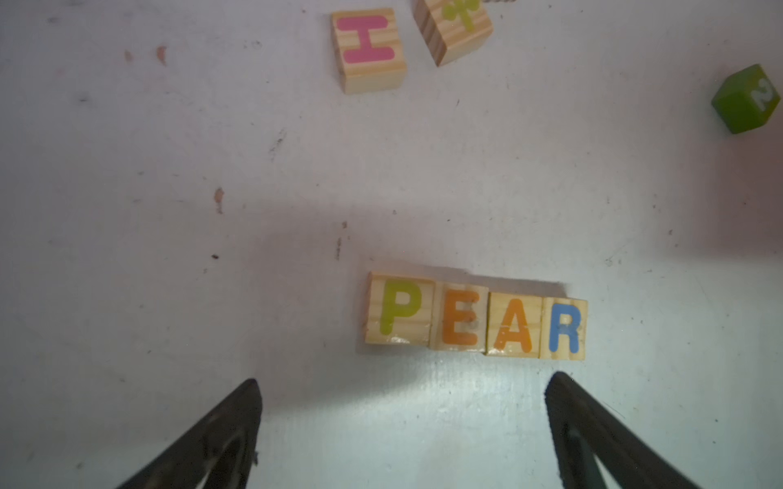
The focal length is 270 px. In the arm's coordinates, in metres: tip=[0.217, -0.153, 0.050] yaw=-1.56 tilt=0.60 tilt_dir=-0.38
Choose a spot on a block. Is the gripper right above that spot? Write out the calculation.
Block: pixel (368, 45)
Spot straight below the gripper: (371, 358)
Gap right in the image ≈ -0.006 m
Gap up in the image ≈ 0.136 m
Image right, in the arm's axes = (cos(yaw), sin(yaw)) = (cos(-1.56), sin(-1.56)) = (0.011, -1.000)
Image up, in the arm's axes = (-sin(yaw), cos(yaw)) = (1.000, 0.011)
Move = gap right × image right + gap up × image up = -0.006 × (0.011, -1.000) + 0.136 × (1.000, 0.011) = (0.136, 0.007) m
Target = tip + move = (0.217, -0.153) + (0.136, 0.007) = (0.353, -0.146) m
Length of the move = √(0.136² + 0.007²) = 0.136 m
Lined up (within 0.02 m)? 0.136 ≥ 0.02, so no
